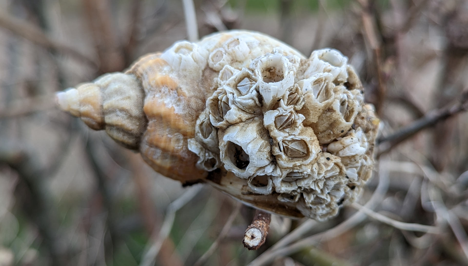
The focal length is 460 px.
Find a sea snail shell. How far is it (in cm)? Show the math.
Pixel: (241, 120)
Opposite edges: (59, 94), (372, 148)
Size in the image = √((372 − 59)² + (148 − 94)²) = 318 px
True size ≈ 7.6 cm
Distance from the camera = focal length × true size ÷ size in the image = 460 × 7.6 ÷ 318 = 11.0 cm
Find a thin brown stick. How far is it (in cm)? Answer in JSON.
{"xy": [257, 230], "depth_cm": 9.5}
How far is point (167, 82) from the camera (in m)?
0.112
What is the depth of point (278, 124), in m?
0.102
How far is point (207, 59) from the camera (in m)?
0.114
